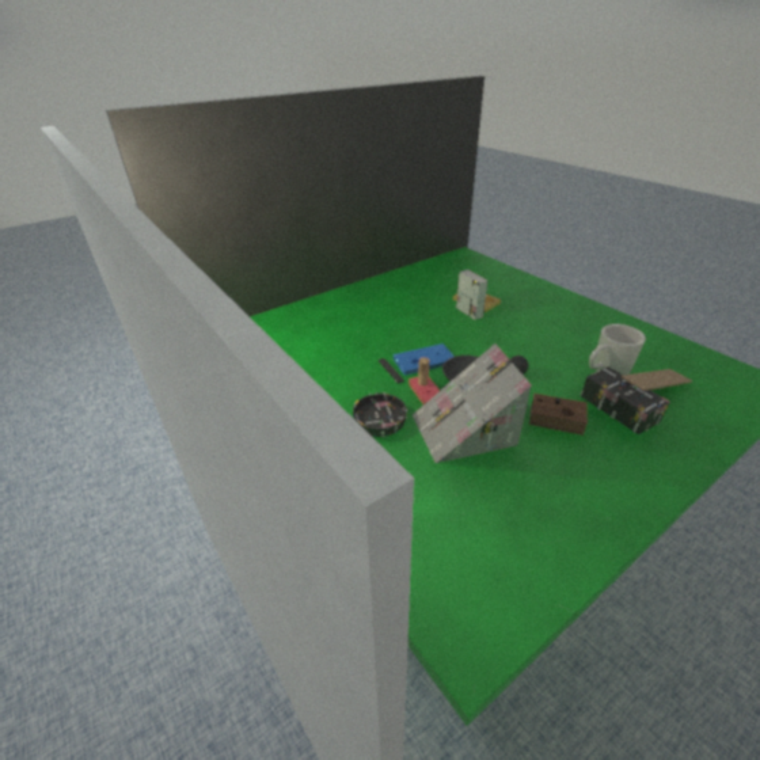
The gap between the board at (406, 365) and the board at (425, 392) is 0.030 metres.
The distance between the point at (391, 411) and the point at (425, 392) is 0.082 metres.
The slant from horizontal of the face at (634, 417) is 89°.
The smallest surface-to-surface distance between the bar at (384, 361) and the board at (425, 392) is 0.012 metres.
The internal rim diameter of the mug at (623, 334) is 0.070 metres.
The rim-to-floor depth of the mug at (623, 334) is 0.080 metres.
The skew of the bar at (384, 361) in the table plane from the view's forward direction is 25°.
